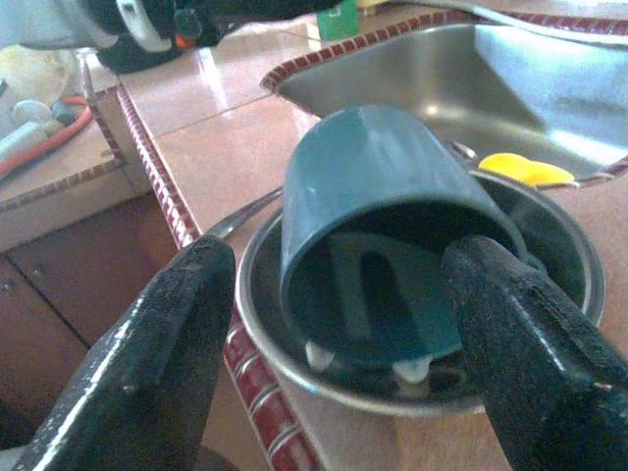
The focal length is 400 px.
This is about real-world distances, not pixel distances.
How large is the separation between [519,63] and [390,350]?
0.51m

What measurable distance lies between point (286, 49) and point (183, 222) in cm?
41.1

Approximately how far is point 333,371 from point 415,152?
8.2 centimetres

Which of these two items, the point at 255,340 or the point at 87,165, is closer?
the point at 255,340

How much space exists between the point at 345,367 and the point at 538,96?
512mm

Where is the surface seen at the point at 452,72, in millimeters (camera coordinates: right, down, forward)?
(209, -242, 595)

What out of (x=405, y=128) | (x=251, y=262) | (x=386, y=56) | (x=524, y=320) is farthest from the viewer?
(x=386, y=56)

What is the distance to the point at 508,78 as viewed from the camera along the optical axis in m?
0.54

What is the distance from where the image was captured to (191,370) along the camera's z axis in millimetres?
68

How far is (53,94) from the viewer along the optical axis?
95.7 cm

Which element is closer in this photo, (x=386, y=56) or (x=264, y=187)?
(x=264, y=187)

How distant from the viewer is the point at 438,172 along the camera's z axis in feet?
0.39

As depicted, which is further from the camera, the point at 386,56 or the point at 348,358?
the point at 386,56

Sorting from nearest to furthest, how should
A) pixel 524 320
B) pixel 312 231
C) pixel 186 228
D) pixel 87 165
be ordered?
pixel 524 320 → pixel 312 231 → pixel 186 228 → pixel 87 165

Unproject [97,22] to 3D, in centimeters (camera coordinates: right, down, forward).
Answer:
(-12.5, -12.1, 22.6)

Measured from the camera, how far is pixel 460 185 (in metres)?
0.11

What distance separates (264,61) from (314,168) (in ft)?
1.59

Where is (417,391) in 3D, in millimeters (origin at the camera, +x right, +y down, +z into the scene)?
(35, 54, 134)

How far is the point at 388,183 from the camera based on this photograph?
11.4 centimetres

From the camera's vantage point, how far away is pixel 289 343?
15.5 cm

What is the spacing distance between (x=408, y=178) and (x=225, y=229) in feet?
0.52

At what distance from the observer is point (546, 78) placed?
1.611ft

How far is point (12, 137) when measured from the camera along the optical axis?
685mm
